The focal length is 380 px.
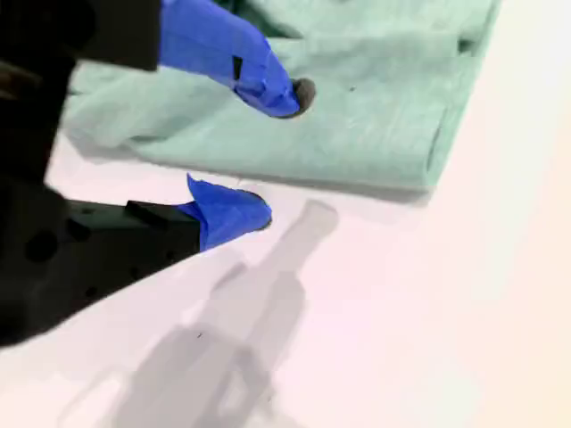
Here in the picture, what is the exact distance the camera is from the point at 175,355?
0.599 feet

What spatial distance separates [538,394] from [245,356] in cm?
11.4

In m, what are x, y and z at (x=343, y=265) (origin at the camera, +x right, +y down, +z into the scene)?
(0.017, 0.029, 0.173)

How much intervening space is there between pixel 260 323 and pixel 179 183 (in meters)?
0.099

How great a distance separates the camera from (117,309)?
0.200 m

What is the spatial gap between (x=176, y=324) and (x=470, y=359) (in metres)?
0.131

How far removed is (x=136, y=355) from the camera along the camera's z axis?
0.188 metres

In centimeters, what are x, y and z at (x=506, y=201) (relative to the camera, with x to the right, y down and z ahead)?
(8.4, -0.2, 16.2)

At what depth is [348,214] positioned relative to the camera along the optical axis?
182 mm

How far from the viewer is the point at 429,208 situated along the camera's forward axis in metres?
0.171

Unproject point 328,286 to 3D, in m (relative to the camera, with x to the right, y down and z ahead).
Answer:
(0.010, 0.040, 0.172)

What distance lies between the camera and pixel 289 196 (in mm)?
195

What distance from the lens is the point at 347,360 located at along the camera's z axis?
161 millimetres

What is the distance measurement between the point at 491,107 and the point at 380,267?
9.7 cm

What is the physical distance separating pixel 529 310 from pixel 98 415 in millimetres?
195

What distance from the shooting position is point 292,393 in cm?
16.3

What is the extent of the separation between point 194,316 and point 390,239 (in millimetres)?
101

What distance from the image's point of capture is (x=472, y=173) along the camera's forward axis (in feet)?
0.561
